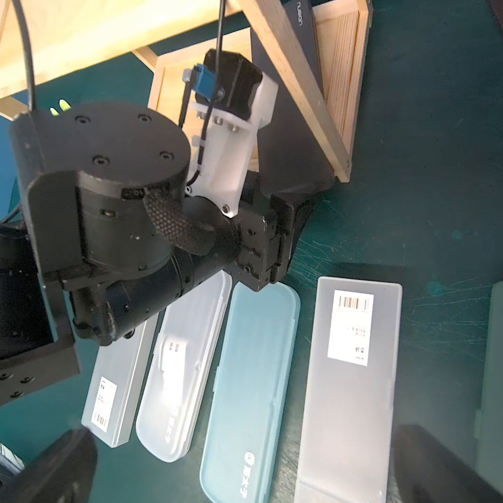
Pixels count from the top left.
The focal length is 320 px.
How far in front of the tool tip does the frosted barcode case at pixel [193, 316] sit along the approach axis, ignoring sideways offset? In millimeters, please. 258
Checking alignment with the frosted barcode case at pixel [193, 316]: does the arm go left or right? left
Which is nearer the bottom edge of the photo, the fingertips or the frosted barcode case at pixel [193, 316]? the fingertips
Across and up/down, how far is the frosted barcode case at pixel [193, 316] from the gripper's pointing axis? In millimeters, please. 53 left, 131 down
